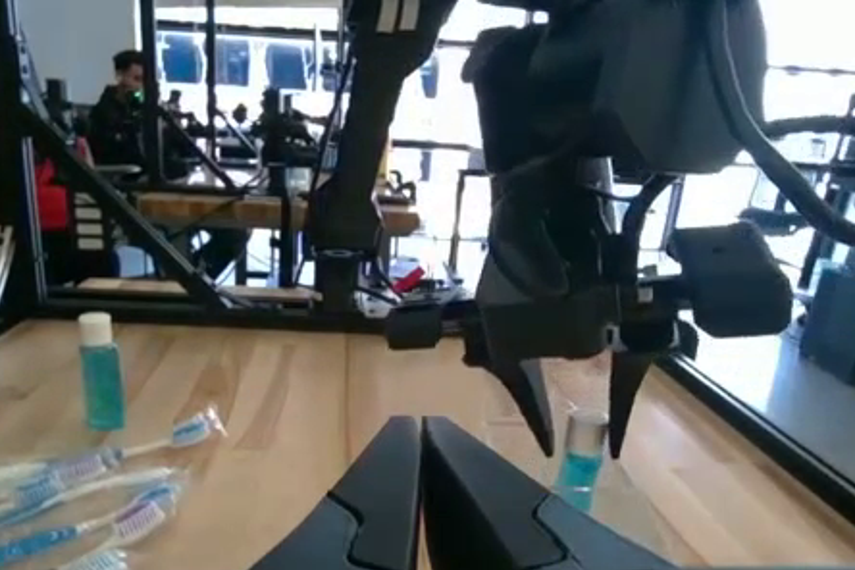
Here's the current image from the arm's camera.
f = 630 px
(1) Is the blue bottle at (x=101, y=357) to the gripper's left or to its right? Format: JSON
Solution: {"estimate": "left"}
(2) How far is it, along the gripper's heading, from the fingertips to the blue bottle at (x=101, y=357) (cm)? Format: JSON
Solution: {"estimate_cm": 34.4}
